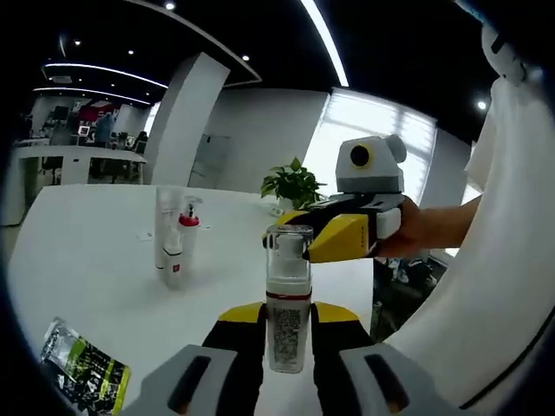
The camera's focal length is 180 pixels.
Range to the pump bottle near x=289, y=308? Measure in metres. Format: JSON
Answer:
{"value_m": 0.10}
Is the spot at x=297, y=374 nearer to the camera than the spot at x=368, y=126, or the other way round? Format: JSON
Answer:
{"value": "spot at x=297, y=374"}
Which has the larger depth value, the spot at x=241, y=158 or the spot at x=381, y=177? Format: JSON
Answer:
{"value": "spot at x=241, y=158"}
